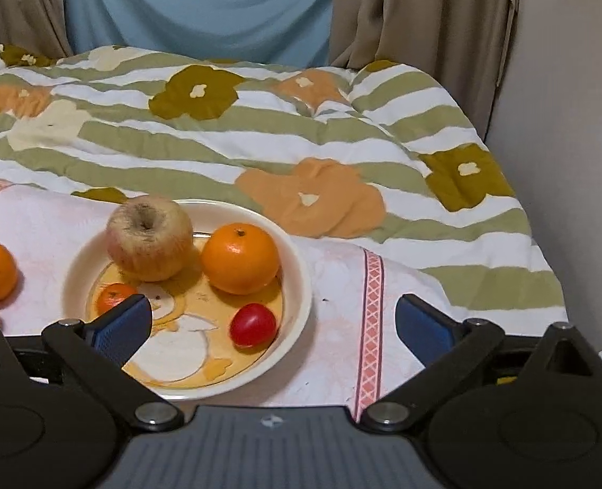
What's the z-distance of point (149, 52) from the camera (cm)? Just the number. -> 109.5
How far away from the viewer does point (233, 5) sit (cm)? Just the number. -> 128.1
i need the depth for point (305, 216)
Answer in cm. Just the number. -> 68.6
